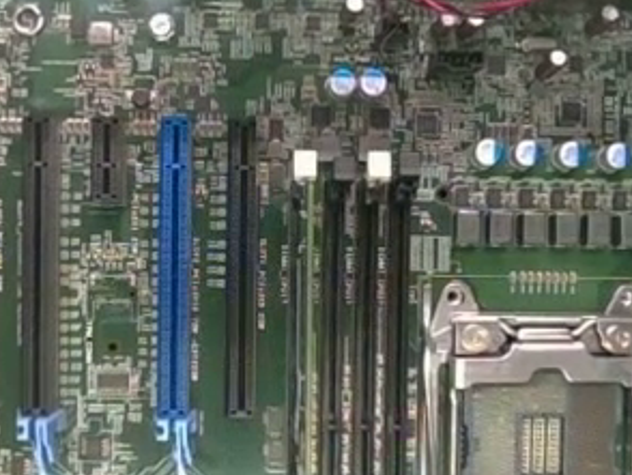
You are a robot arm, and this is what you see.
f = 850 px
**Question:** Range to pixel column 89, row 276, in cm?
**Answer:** 26.2 centimetres.

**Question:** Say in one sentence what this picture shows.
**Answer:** The picture shows a close view of a computer motherboard with expansion slots, memory slots and a processor socket.

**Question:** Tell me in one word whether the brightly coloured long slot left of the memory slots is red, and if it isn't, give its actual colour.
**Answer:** Blue

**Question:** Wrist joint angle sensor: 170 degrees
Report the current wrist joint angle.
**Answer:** 170 degrees

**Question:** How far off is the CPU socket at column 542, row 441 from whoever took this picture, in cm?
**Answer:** 27.0 centimetres.

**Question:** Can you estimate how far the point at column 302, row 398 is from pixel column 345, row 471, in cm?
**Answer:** 2.7 centimetres.

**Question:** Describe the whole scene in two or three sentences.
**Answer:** A green computer circuit board fills the view, covered in small electronic components. Long expansion slots, one blue and the others dark, stand on the left, with a group of memory slots with white and dark latches in the middle. At the lower right is a processor socket with a metal frame, and several round silver-and-blue capacitors sit along the upper part of the board.

